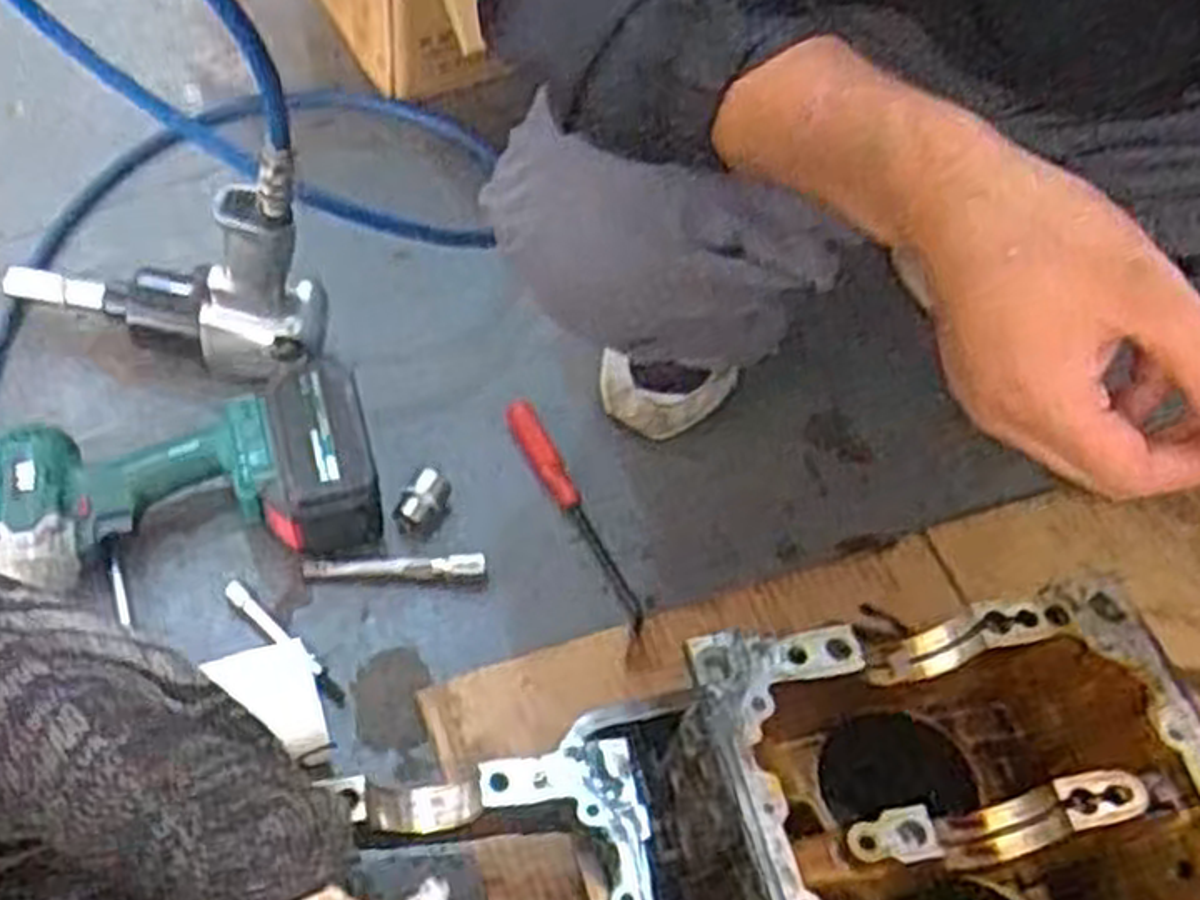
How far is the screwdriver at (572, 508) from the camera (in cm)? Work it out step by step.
Edges: (511, 402), (642, 628)
Physical size parallel to the image plane ≈ 18.6 cm
Apparent size = √((642 - 511)² + (628 - 402)²) = 261 px
Focal length ≈ 1230 px
Distance from the camera = focal length · physical size / apparent size = 1230 · 18.6 / 261 = 87.7 cm
